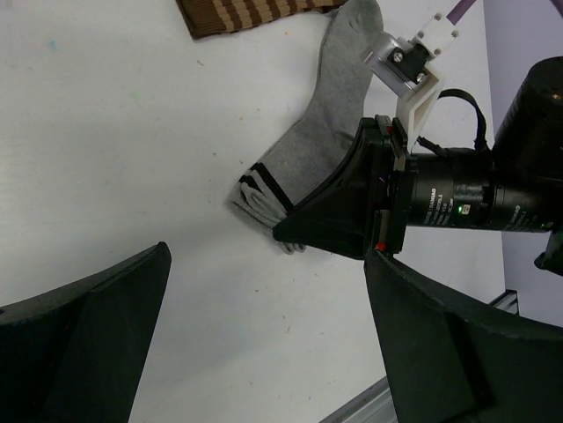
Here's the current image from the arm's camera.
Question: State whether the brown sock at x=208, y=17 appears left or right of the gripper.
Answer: left

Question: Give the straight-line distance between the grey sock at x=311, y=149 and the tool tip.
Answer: 0.225 metres

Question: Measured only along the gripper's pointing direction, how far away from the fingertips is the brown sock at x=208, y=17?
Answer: 0.219 metres

